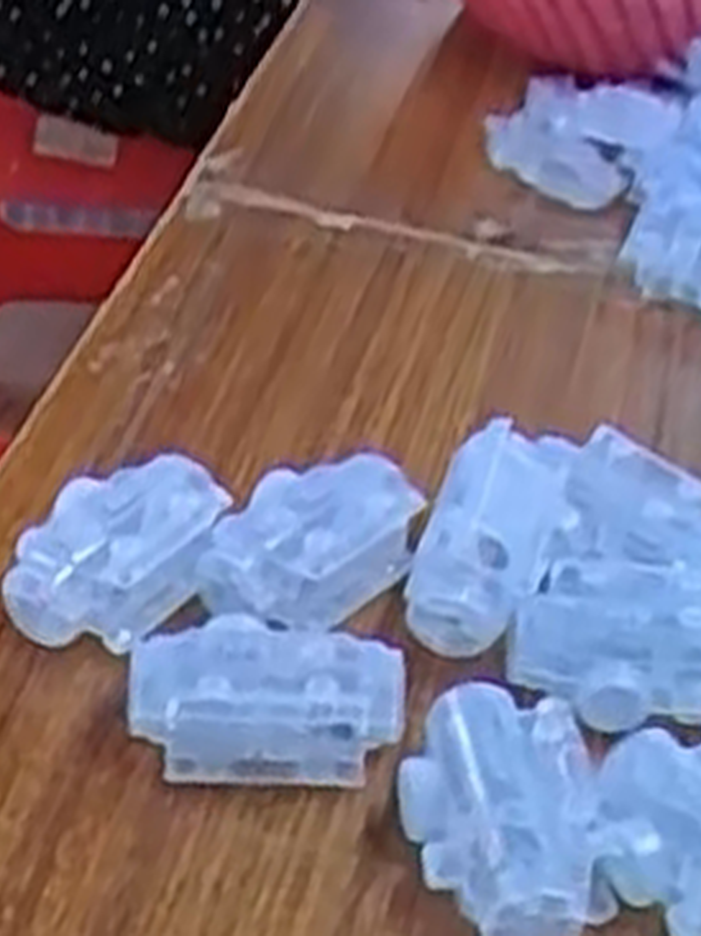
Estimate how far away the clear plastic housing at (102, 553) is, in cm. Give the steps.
Edges: (29, 639), (204, 466)
Real size ~ 6.9 cm
Size in pixels = sqrt((204 - 29)**2 + (639 - 466)**2) = 246 px
Focal length ~ 1770 px
Distance = focal length * real size / size in pixels = 1770 * 6.9 / 246 = 49.6 cm
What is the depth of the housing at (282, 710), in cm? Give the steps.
Edges: (127, 697), (403, 704)
Real size ~ 7.2 cm
Size in pixels = sqrt((403 - 127)**2 + (704 - 697)**2) = 276 px
Distance = focal length * real size / size in pixels = 1770 * 7.2 / 276 = 46.2 cm
